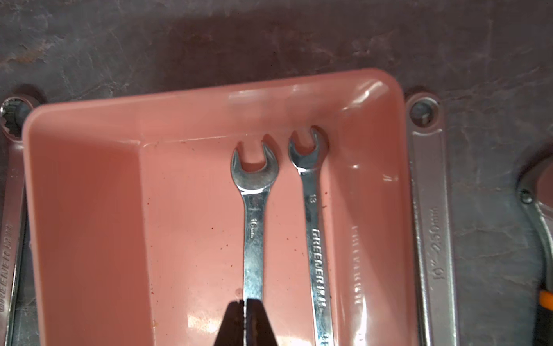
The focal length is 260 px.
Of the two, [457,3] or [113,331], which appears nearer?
[113,331]

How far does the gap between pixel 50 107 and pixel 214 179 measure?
10.5cm

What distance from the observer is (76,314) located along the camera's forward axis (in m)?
0.127

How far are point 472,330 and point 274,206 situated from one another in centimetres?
15.5

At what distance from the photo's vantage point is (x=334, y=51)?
0.190 m

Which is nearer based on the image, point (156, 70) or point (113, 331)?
point (113, 331)

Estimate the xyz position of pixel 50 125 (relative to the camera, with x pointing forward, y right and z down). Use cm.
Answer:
(11.3, -11.0, -2.1)

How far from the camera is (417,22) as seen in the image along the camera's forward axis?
19.2cm

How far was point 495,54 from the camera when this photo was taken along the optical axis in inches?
7.67

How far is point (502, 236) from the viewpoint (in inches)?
7.83

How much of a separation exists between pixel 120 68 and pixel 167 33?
0.044 meters

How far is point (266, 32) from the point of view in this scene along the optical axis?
188 millimetres

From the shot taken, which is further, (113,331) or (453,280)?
(453,280)

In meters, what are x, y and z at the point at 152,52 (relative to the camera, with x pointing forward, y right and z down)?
(0.185, -0.093, -0.084)

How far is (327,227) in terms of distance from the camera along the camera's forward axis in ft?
0.636

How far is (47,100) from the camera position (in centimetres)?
18.3

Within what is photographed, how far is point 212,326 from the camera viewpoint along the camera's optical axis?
7.52 inches

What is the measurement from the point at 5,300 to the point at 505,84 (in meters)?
0.399

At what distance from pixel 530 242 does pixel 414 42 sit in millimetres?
147

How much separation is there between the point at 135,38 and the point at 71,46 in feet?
0.172

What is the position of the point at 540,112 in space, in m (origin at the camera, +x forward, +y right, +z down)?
(0.197, 0.171, -0.037)
